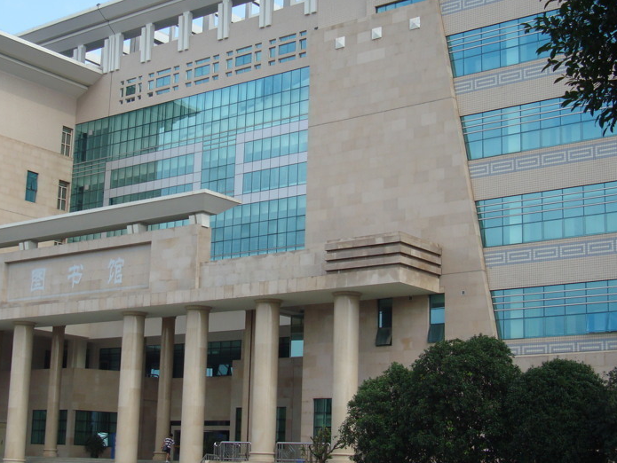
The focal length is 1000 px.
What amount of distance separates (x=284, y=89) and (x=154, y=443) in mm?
21026

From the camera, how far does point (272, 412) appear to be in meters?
43.4

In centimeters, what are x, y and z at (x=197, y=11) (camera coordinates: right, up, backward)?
(-686, 1358, -6148)

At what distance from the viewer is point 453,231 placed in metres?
43.6

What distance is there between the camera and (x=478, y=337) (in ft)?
118

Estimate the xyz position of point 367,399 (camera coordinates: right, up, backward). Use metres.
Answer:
(2.11, -5.99, -35.74)

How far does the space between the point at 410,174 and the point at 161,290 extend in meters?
13.0

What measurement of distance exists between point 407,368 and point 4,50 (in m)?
35.7

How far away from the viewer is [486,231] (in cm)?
4321

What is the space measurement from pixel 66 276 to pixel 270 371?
1423cm

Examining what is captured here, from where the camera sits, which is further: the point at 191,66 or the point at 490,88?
the point at 191,66

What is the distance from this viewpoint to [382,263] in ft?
134

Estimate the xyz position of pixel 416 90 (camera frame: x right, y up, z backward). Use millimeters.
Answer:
(4968, 6465, -46071)

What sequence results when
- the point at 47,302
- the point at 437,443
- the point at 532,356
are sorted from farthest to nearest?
the point at 47,302 → the point at 532,356 → the point at 437,443

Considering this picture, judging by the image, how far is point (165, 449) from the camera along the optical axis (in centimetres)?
4889

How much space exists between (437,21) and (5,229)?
83.5ft

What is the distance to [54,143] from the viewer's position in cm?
6596

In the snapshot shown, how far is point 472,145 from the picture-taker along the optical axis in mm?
44389

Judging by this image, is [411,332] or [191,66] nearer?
[411,332]

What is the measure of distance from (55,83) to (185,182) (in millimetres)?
12868

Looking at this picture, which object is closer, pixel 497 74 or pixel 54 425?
pixel 497 74

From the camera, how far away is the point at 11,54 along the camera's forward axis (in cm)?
6241

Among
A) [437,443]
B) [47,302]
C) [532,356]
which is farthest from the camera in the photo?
[47,302]
